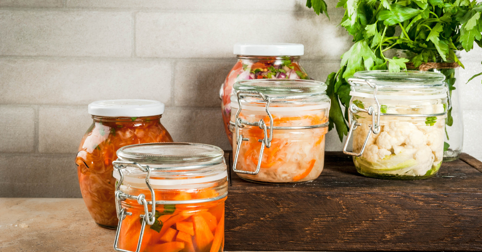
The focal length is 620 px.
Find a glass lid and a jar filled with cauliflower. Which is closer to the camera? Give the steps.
Glass lid: pixel (170, 153), depth ~ 54.9 cm
Jar filled with cauliflower: pixel (397, 124), depth ~ 63.5 cm
Comparison: 54.9 < 63.5
Closer: glass lid
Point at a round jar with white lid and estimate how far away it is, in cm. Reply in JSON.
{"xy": [106, 145], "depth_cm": 66.3}
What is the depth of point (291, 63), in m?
0.74
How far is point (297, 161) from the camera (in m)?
0.62
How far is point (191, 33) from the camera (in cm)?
80.9
